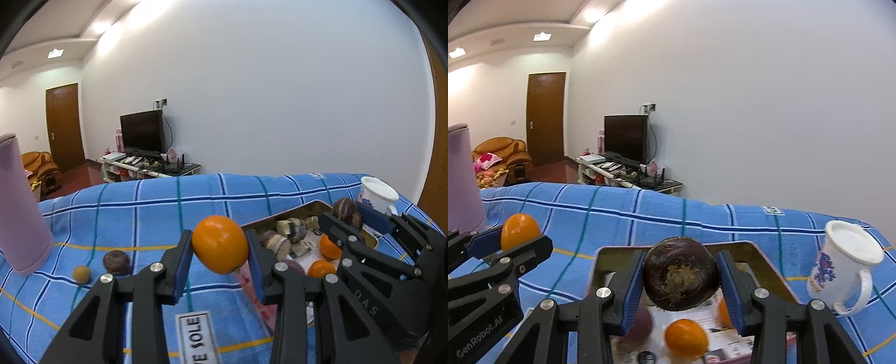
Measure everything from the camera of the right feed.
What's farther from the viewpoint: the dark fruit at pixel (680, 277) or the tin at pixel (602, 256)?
tin
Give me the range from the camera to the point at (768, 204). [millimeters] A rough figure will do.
1140
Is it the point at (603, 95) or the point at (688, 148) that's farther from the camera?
point at (603, 95)
